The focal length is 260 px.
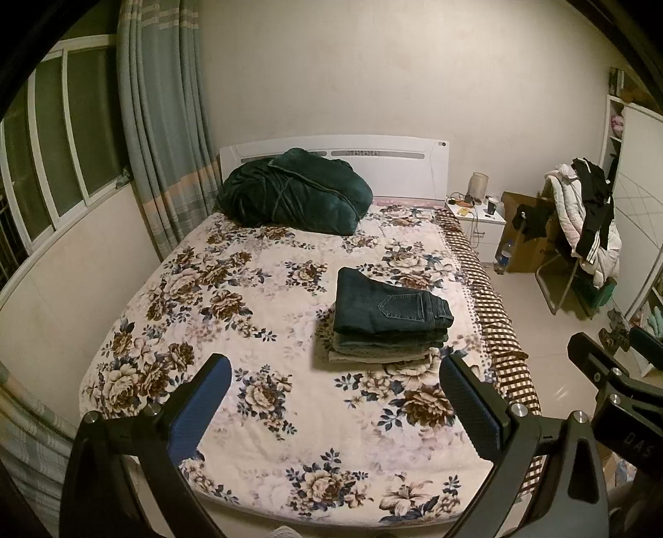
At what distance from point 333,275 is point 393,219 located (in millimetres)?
658

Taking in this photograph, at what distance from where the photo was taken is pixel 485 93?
1263 mm

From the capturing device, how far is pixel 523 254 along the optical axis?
65.23 inches

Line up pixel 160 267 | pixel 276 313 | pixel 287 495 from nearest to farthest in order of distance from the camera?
pixel 287 495 < pixel 276 313 < pixel 160 267

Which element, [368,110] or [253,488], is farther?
[368,110]

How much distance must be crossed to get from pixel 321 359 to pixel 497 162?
6.617 feet

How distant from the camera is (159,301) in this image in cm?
99.1

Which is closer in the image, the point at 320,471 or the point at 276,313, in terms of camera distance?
the point at 320,471

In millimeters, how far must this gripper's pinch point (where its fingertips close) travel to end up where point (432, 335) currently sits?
592

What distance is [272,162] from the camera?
143.5 cm

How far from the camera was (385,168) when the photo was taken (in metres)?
1.732

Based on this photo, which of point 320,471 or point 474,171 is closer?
point 320,471

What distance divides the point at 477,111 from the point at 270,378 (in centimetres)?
214.5

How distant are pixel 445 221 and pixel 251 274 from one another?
1213mm

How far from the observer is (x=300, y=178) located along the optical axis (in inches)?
56.14

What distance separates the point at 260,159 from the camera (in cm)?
180.3

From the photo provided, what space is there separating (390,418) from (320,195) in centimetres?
119.5

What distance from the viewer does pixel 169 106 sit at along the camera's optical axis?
44.69 inches

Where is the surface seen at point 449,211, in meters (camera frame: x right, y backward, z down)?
(0.827, -1.621, -0.485)

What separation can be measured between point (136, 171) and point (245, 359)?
4.180ft

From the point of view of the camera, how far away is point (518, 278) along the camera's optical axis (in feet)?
5.746

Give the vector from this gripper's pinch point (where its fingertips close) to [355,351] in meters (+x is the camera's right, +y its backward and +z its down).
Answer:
(0.064, -0.569, 0.167)

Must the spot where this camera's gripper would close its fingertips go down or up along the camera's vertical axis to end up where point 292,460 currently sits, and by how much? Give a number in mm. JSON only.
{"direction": "down", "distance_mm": 444}

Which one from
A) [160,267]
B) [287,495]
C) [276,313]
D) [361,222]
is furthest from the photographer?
[361,222]

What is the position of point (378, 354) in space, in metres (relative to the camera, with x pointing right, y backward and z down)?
(0.133, -0.709, 0.215)

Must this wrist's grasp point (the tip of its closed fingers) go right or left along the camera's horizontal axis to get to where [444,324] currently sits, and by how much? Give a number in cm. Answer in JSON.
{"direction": "right", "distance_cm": 29.8}

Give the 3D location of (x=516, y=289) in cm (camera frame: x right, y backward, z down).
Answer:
(148.4, -166.0, 8.0)
